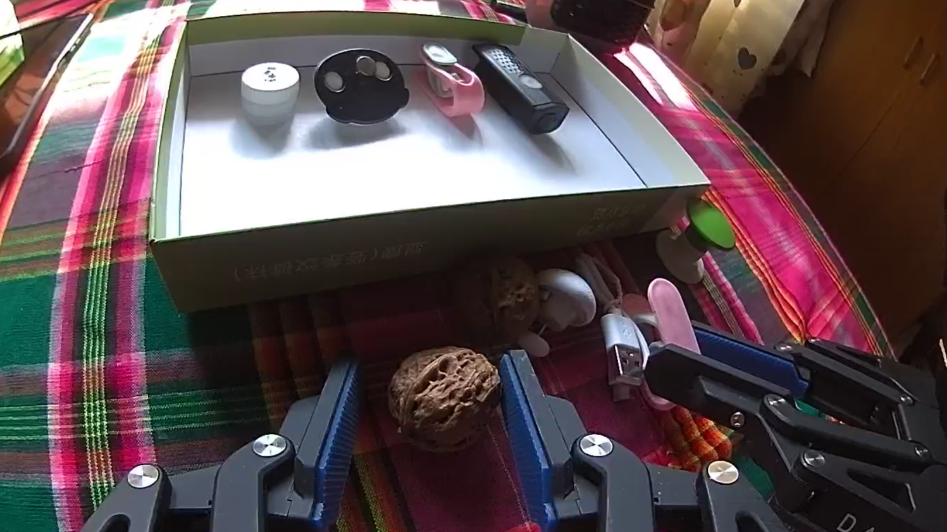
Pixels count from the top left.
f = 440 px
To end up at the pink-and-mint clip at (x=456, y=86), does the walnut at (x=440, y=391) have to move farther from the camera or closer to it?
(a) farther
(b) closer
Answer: a
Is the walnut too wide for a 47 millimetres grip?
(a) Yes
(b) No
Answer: b
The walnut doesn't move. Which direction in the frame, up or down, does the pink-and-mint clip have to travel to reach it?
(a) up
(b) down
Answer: b
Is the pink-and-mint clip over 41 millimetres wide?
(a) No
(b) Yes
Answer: a
